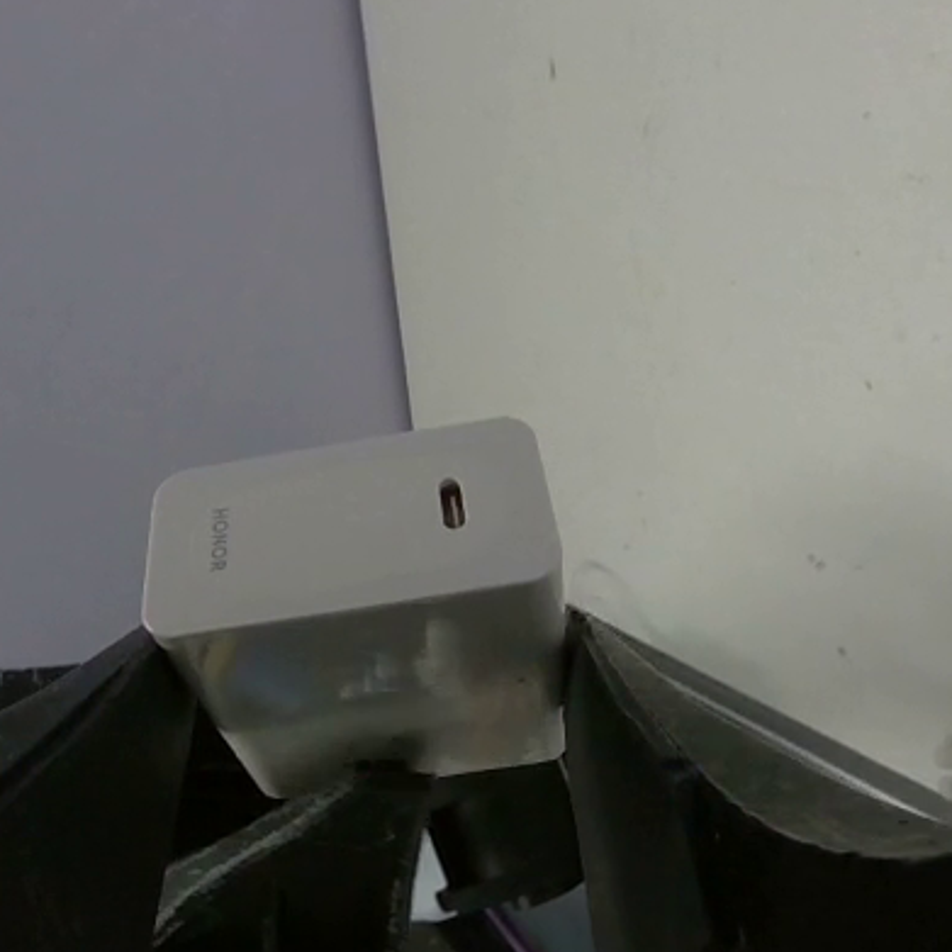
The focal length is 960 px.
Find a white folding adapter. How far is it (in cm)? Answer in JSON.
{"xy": [351, 600], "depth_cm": 12.1}
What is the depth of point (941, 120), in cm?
31.8
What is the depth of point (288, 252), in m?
0.685
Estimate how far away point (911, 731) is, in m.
0.393
